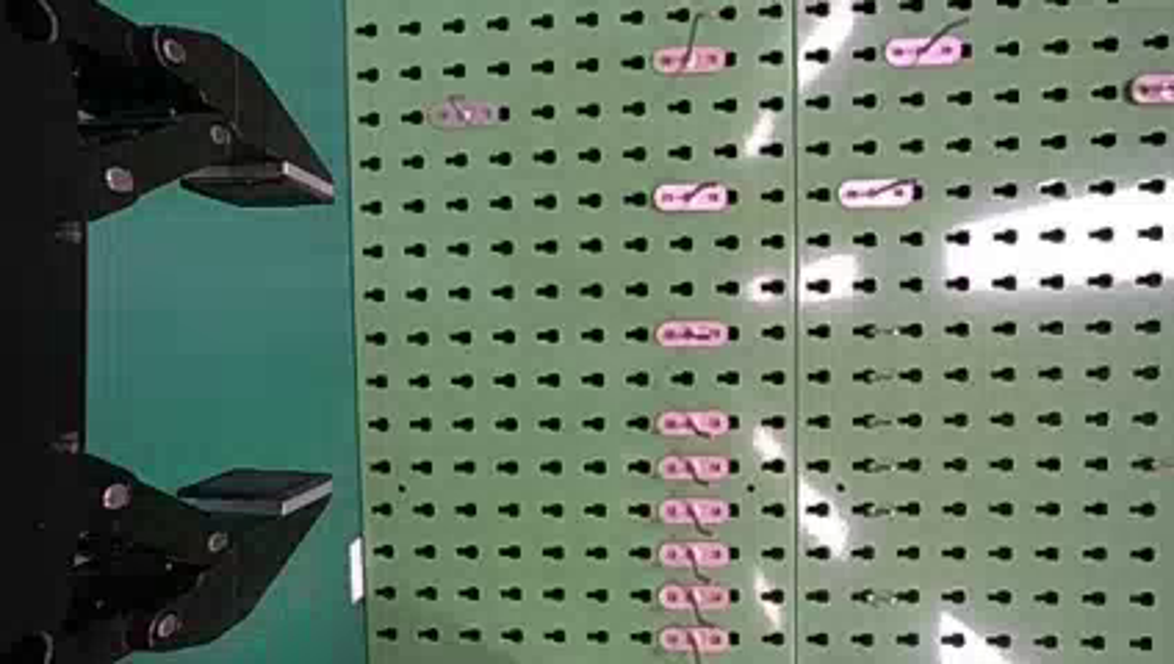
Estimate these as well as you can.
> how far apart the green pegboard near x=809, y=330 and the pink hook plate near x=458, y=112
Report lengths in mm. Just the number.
476
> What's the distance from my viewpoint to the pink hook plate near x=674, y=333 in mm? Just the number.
675
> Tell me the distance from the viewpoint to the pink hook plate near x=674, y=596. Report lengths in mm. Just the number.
689
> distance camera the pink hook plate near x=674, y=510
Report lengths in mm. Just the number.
683
